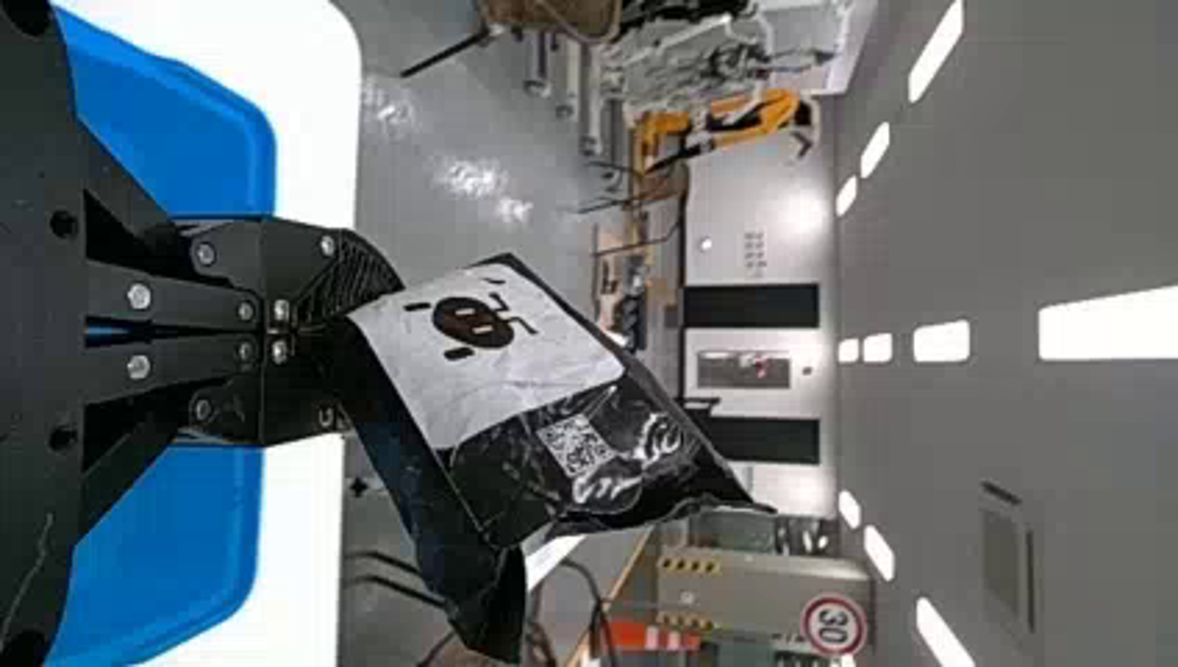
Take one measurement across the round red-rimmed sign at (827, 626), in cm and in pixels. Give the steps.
True size ≈ 45.0 cm
Opposite edges: (801, 626), (865, 626)
Size in the image = 865 - 801 = 64 px
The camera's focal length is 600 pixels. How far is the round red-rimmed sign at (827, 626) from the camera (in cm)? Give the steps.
Depth = focal length × true size / size in the image = 600 × 45.0 / 64 = 421.9 cm
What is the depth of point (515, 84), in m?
3.078
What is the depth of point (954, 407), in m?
4.428
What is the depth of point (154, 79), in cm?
32.5
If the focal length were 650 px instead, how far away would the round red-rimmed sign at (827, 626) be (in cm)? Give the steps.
Depth = focal length × true size / size in the image = 650 × 45.0 / 64 = 457.0 cm
